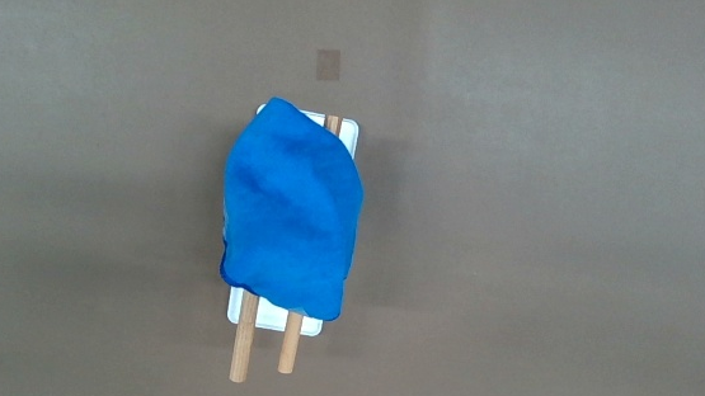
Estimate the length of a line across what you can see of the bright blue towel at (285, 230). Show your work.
Real size ≈ 15.0 cm
Endpoints: (273, 303), (305, 116)
Size in the image = √((305 − 273)² + (303 − 116)²) = 190 px
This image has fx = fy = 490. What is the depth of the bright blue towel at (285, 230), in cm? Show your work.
Distance = focal length × real size / size in the image = 490 × 15.0 / 190 = 38.7 cm
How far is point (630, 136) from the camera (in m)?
0.522
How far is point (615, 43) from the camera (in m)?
0.501
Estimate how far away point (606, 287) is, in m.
0.560
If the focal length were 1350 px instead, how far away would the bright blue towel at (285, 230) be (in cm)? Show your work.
Distance = focal length × real size / size in the image = 1350 × 15.0 / 190 = 106.6 cm
